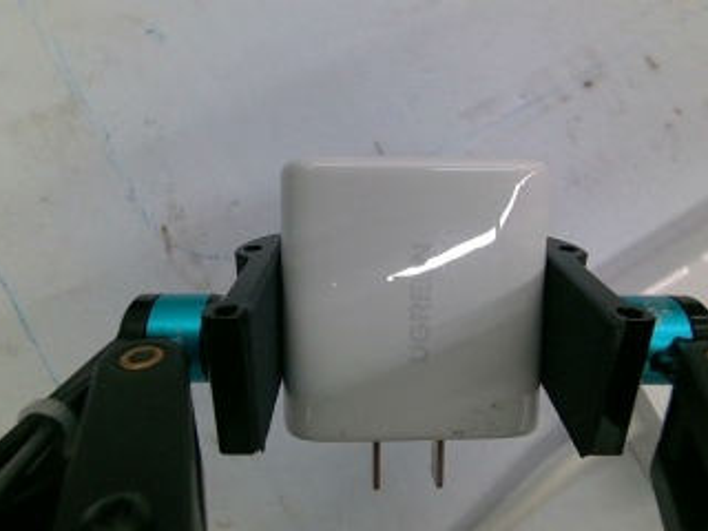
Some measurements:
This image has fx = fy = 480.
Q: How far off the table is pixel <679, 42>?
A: 0 inches.
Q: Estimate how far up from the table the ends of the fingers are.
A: 3 inches.
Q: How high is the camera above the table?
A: 7 inches.
